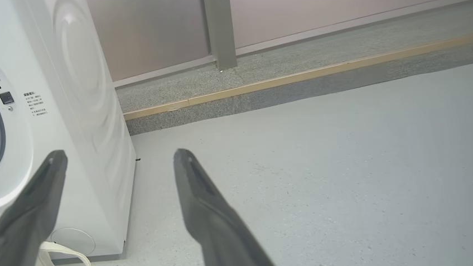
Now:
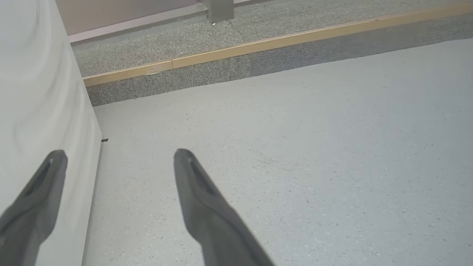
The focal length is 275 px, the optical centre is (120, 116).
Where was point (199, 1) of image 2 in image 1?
[209, 54]
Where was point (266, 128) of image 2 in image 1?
[261, 146]
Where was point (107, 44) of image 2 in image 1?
[138, 89]
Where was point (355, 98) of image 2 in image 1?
[331, 123]
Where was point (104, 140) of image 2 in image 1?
[137, 160]
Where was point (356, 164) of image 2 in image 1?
[325, 167]
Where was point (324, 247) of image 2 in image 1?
[296, 219]
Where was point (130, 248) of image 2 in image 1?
[160, 227]
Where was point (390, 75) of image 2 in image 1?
[361, 104]
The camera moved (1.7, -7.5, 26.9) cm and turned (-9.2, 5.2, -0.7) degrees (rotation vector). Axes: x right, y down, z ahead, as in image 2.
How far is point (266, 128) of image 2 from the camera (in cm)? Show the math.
Match in image 1: (261, 146)
Lens distortion: small
Corrected for the turn = (261, 146) rotated by (9.2, -5.2, 0.7) degrees = (230, 103)
Parallax in x = 230 - 266 = -36 px
Pixels from centre = 230 - 120 = 110 px
Depth = (focal length * move right - pixels from centre * move ahead) / parallax = (275 * 1.7 - 110 * 26.9) / (-36) = (467.5 - 2959) / (-36) = -2491.5 / (-36) = 69.2 cm
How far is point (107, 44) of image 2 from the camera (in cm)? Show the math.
Match in image 1: (138, 89)
Lens distortion: small
Corrected for the turn = (138, 89) rotated by (9.2, -5.2, 0.7) degrees = (114, 43)
Parallax in x = 114 - 107 = 7 px, too small to triangulate
Depth by eye ≈ 113.1 cm
